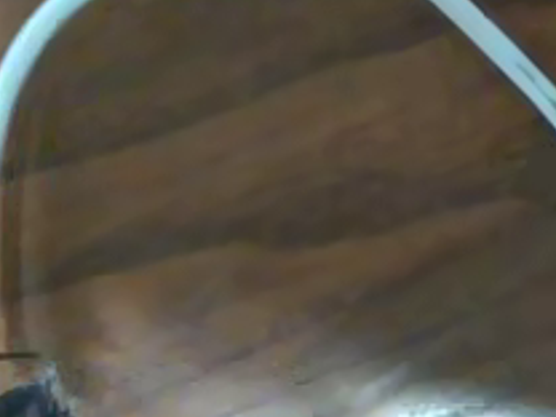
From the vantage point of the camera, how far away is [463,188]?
0.102 meters

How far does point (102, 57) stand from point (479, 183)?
4.9 centimetres

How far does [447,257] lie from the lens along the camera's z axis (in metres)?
0.104

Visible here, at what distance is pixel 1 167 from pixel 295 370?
1.81 inches

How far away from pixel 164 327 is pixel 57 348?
15 mm

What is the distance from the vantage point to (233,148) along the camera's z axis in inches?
4.35

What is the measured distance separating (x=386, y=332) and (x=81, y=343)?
4.1 cm

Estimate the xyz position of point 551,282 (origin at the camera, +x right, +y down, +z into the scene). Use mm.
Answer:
(33, 9, 101)

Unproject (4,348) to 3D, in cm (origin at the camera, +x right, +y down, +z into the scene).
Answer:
(-3.5, 1.8, 12.7)

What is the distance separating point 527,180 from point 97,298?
58 millimetres

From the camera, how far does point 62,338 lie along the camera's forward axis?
0.123 m

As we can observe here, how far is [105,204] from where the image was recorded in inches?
4.63

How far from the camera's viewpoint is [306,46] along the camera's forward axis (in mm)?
105

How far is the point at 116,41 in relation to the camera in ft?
0.370

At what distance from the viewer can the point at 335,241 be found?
0.356 feet

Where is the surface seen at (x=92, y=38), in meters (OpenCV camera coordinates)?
(-0.022, -0.021, 0.114)

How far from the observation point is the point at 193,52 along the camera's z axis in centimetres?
11.0

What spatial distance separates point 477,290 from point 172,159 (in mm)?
41
